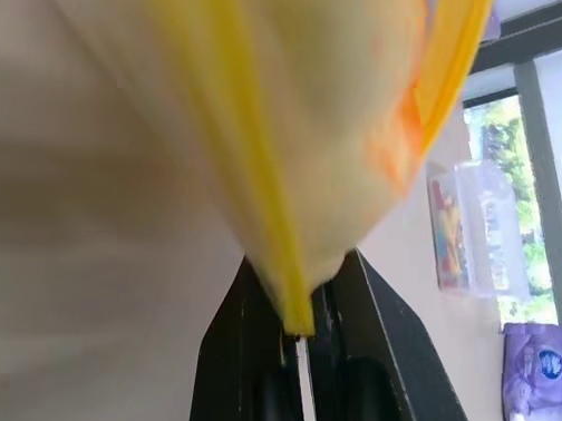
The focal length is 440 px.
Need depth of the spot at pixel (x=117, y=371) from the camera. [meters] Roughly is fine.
0.08 meters.
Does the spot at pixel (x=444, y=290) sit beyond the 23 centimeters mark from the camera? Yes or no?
Yes.
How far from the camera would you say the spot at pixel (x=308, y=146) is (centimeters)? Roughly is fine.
7 centimeters.
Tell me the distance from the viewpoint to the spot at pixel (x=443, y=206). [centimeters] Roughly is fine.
33 centimeters.
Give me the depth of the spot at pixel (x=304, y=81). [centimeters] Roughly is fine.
7 centimeters.
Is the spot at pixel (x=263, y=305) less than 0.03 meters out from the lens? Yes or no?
No.
